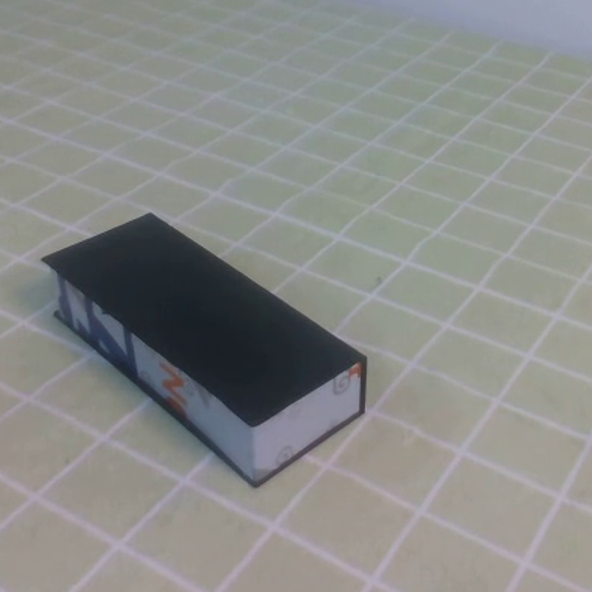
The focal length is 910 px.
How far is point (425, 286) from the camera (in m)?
0.54
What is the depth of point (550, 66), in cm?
83.5
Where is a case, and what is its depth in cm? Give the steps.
Pixel: (187, 316)
Opposite edges: (151, 395), (252, 279)
Size in the image = sqrt((252 - 151)^2 + (395 - 279)^2) = 154 px
True size: about 7.6 cm
Distance = focal length * true size / size in the image = 910 * 7.6 / 154 = 44.9 cm
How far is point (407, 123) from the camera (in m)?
0.74
